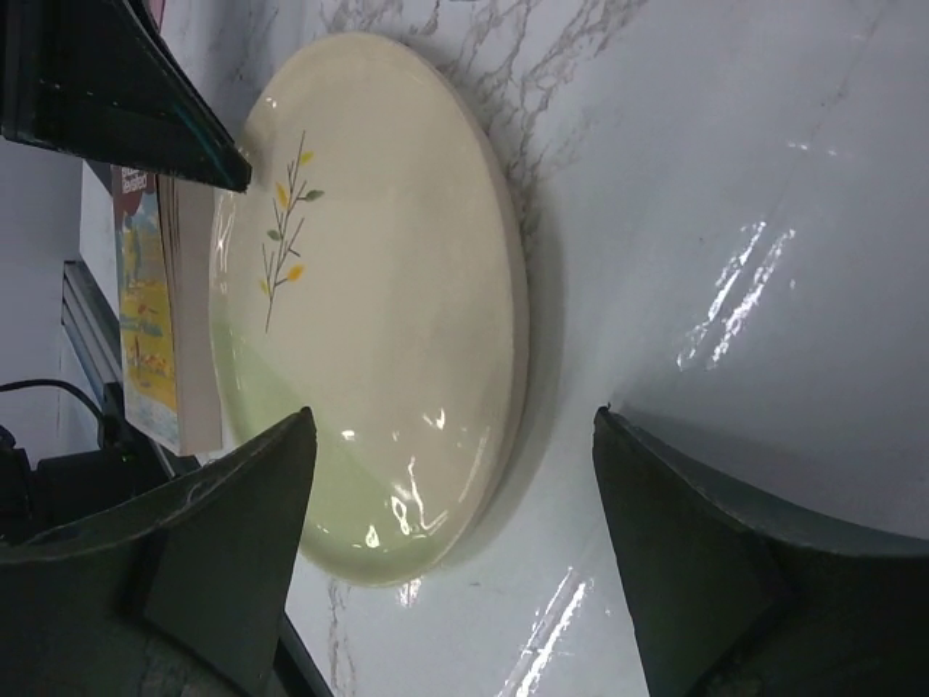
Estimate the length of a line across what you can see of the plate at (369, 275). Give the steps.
Physical size ≈ 19.9 cm
Edges: (369, 35), (369, 584)
Size in the image = 584 − 35 = 549 px
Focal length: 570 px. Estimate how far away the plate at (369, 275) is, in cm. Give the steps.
Depth = focal length × physical size ÷ size in the image = 570 × 19.9 ÷ 549 = 20.7 cm
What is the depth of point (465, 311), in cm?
18.5
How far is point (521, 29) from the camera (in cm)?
16.3
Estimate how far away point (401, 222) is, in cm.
20.3
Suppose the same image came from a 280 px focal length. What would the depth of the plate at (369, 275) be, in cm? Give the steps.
Depth = focal length × physical size ÷ size in the image = 280 × 19.9 ÷ 549 = 10.1 cm
